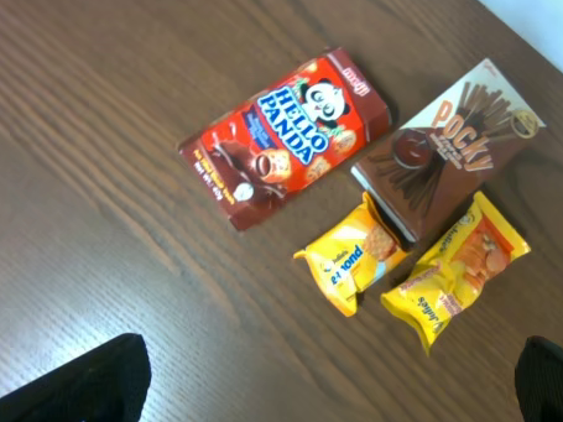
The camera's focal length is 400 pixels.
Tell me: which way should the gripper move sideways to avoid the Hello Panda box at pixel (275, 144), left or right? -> right
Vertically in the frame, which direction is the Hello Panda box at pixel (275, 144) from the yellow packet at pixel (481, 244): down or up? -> up
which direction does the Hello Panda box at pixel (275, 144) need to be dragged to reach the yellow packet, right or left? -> right
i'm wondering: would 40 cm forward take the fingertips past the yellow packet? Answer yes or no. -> Yes.
